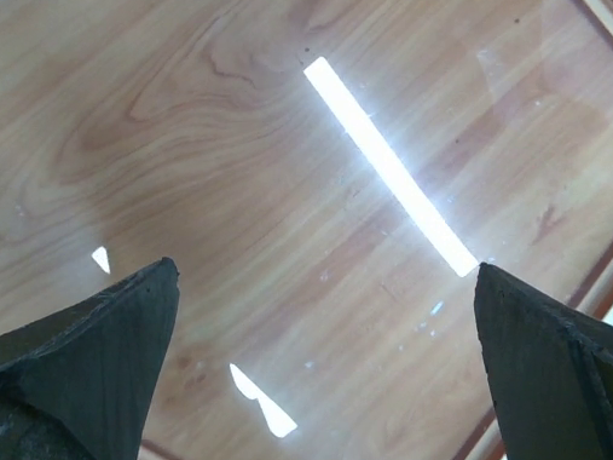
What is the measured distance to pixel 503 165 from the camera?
0.260 m

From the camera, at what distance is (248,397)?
9.86 inches

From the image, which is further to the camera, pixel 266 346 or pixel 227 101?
pixel 266 346

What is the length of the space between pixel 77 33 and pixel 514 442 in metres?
0.207

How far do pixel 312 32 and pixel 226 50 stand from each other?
1.52 inches

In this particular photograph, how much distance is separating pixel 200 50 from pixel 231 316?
0.385 ft

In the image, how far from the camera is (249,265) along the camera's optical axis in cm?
23.9

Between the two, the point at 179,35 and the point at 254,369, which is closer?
the point at 179,35

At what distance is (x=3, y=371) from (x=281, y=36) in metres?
0.184

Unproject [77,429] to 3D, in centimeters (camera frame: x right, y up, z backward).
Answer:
(-3.9, -3.4, -9.2)

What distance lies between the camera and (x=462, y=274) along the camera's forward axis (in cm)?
26.5

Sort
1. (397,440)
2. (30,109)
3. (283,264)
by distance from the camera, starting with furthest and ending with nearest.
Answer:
(397,440) > (283,264) > (30,109)

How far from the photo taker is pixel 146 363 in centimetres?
12.7

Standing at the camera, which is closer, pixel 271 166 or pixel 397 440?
pixel 271 166

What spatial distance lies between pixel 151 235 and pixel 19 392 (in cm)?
15.6

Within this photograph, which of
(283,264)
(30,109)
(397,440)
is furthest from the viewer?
(397,440)

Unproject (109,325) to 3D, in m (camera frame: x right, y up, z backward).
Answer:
(-0.039, -0.019, -0.105)

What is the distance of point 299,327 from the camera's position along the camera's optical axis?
0.820 ft

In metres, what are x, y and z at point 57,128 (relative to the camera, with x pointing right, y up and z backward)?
(-0.100, 0.041, -0.211)

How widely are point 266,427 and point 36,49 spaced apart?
19.3cm

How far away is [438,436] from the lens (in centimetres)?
27.9

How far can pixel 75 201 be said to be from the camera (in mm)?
218

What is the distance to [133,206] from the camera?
0.223m
